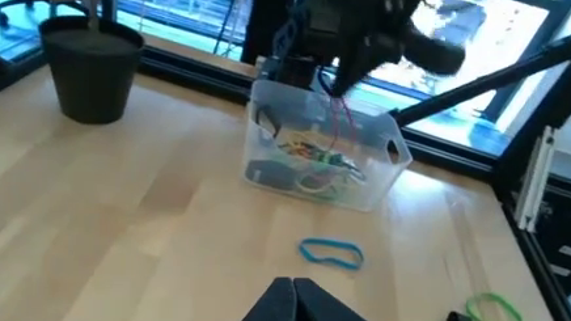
Looking at the plant pot located at (92,55), how wide is it? ~0.097 m
From the camera, how far is the plant pot located at (92,55)? ~0.469 m
